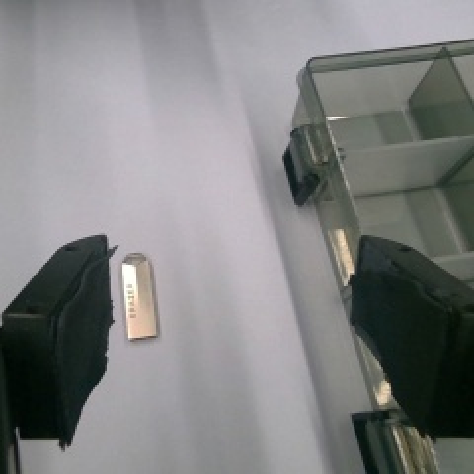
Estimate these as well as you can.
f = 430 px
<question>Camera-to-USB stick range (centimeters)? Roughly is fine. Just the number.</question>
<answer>19</answer>
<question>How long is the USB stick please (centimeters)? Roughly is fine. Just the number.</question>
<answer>4</answer>
